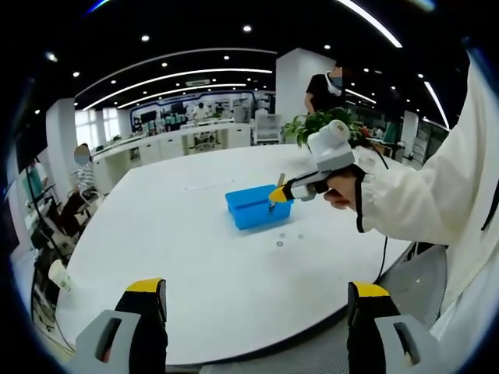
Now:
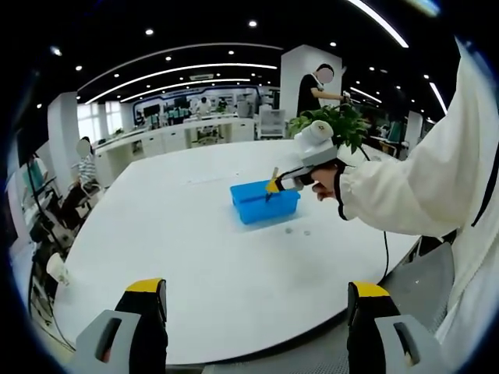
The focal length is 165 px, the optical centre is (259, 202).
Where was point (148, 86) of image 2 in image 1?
[145, 93]
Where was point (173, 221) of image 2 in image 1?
[171, 228]
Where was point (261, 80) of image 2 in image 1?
[257, 85]
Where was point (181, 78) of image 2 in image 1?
[177, 84]
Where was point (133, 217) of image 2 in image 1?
[133, 224]
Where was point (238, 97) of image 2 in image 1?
[235, 102]
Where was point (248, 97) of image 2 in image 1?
[244, 101]
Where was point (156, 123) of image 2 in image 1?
[153, 129]
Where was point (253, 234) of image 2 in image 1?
[248, 239]
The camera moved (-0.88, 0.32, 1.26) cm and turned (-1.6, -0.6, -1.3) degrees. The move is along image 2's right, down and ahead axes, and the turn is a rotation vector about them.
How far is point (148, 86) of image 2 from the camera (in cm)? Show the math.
In image 1: (145, 93)
Lens distortion: too large to triangulate
Depth ≈ 365.9 cm
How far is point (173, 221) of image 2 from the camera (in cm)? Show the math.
In image 1: (171, 228)
Lens distortion: too large to triangulate
Depth ≈ 40.8 cm
